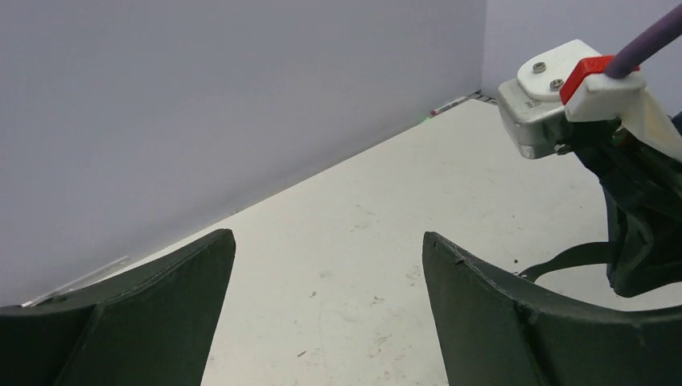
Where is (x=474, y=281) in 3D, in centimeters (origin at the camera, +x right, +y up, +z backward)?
(3.5, -2.2, -9.0)

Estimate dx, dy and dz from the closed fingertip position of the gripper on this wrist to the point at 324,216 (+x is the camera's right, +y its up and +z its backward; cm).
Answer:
(-2.2, -1.9, -51.1)

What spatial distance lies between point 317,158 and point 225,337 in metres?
0.452

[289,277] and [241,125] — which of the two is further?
[241,125]

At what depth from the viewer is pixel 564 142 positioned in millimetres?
154

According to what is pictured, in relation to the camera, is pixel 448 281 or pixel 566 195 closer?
pixel 448 281

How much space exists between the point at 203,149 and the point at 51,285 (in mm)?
375

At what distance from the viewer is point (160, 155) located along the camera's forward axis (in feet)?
2.061

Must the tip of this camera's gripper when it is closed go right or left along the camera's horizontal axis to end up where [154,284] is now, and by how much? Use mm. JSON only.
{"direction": "left", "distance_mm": 41}

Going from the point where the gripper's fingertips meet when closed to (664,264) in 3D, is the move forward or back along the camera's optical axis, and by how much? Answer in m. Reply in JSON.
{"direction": "forward", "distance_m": 0.051}

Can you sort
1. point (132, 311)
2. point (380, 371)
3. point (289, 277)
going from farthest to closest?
point (289, 277), point (380, 371), point (132, 311)

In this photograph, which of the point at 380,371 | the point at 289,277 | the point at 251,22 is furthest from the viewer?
the point at 251,22

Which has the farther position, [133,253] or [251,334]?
[133,253]

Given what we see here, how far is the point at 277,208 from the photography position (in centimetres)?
70.5

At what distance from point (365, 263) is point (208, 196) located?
369mm

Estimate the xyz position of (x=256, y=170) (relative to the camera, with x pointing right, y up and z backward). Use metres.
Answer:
(-0.176, 0.059, -0.747)

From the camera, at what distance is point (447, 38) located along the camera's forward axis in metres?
0.852

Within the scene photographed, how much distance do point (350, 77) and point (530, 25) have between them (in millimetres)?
444

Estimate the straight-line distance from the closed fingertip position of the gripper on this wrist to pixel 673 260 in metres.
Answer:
0.204

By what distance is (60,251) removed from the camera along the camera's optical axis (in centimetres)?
61.6

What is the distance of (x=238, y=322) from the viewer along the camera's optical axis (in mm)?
505

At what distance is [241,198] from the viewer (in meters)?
0.761

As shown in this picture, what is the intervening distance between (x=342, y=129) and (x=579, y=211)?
49.5 centimetres

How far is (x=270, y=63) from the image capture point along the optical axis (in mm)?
654

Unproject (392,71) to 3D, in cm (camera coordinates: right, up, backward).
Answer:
(12.6, 29.4, -81.4)

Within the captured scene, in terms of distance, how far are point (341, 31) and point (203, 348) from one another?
2.287 feet

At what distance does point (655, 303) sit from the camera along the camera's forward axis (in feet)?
1.367
